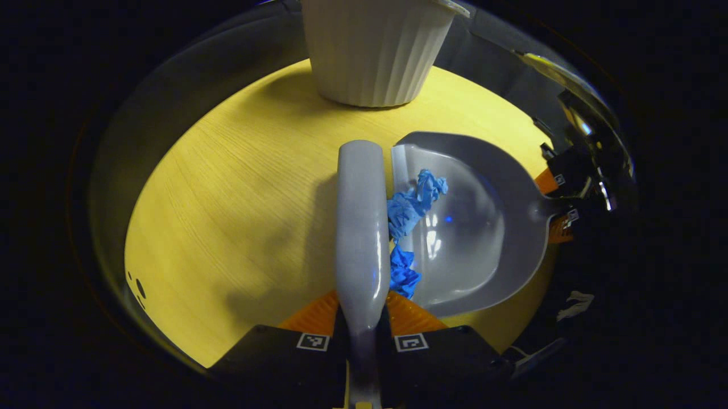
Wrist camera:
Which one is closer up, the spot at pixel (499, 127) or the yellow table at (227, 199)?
the yellow table at (227, 199)
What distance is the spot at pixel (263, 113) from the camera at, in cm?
23.2 centimetres
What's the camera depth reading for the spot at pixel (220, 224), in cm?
17.0 centimetres
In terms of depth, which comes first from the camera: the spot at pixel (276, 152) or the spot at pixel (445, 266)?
the spot at pixel (445, 266)
